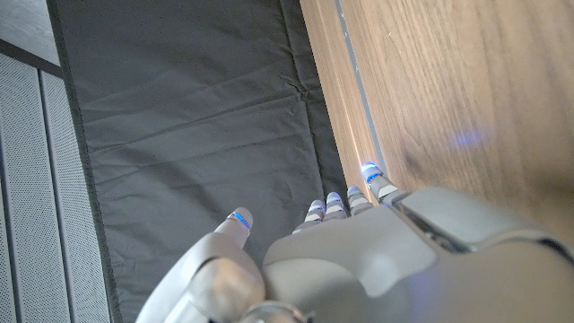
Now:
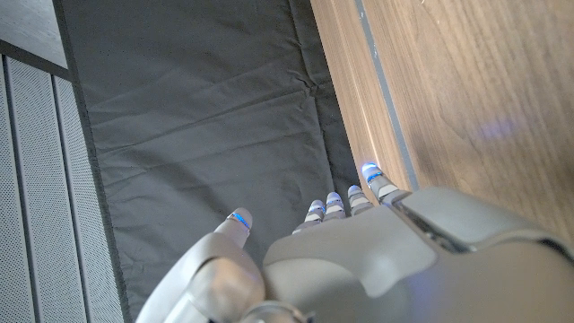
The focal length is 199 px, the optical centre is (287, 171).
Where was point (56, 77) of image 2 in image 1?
[44, 73]
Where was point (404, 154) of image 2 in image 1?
[379, 157]
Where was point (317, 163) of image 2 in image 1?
[306, 165]
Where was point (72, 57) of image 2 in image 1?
[64, 54]
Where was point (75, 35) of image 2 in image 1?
[69, 32]
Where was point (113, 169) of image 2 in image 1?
[105, 167]
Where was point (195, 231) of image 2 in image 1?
[189, 229]
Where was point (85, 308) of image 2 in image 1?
[70, 308]
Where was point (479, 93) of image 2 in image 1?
[427, 111]
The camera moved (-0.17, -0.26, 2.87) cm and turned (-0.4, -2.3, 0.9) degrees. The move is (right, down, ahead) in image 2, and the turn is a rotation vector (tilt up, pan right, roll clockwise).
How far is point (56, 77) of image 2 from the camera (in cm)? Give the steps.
Match in image 1: (44, 73)
Lens distortion: small, but non-square pixels can throw off triangulation
Depth by eye ≈ 126.1 cm
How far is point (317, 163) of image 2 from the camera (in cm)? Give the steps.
Match in image 1: (306, 165)
Lens distortion: small
Corrected for the turn = (306, 165) rotated by (0.4, 2.3, -0.9) degrees = (314, 163)
Disparity in x = 314 - 317 = -3 px, too small to triangulate
Depth by eye ≈ 56.5 cm
